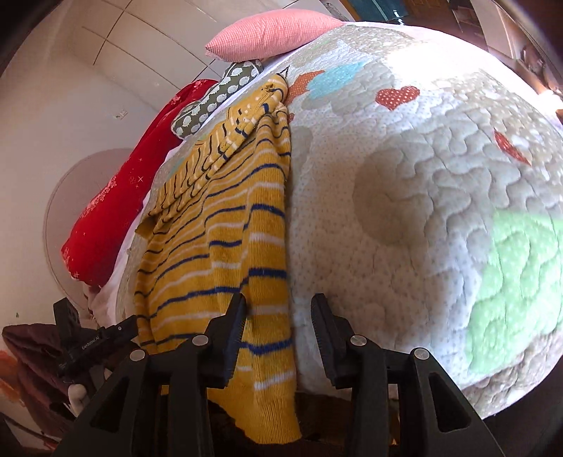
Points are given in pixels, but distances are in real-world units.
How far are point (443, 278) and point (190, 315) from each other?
19.8 centimetres

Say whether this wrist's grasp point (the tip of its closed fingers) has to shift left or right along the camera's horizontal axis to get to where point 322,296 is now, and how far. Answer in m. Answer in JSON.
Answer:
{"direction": "right", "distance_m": 0.022}

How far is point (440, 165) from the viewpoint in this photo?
98mm

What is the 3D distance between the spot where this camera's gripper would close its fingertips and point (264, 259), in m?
0.028

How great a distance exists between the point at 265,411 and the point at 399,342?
0.081 m

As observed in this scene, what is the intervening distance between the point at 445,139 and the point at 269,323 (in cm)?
16.5

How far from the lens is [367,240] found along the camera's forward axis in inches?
4.43

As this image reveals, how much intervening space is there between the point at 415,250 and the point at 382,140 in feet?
0.295

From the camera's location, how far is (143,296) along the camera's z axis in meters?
0.287

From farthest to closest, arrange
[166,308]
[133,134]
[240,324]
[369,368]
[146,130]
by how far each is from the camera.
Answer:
1. [133,134]
2. [146,130]
3. [166,308]
4. [240,324]
5. [369,368]

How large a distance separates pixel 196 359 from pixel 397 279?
3.84 inches

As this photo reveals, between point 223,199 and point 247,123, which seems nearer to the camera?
point 223,199

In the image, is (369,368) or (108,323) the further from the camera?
(108,323)

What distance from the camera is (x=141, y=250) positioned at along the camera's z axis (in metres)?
0.483

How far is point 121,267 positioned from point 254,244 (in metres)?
0.694

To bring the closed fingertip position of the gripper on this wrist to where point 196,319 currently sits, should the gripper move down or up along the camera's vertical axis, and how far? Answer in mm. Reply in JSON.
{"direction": "down", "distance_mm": 32}

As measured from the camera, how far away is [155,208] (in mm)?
391

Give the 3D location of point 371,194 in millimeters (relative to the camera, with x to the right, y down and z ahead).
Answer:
(58, -30, 123)

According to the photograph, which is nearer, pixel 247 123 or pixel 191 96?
pixel 247 123

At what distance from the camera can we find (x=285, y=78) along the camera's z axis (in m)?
0.346

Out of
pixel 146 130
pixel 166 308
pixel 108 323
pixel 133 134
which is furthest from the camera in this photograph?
pixel 133 134

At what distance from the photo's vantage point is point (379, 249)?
0.107m

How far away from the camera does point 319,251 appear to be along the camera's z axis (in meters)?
0.130

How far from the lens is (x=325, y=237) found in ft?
0.432

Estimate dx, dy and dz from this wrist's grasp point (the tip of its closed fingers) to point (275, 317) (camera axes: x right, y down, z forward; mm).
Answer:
(-2, 6, -11)

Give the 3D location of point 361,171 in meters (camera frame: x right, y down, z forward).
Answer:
(0.058, -0.049, 0.136)

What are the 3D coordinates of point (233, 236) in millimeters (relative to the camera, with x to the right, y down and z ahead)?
(-37, -5, 179)
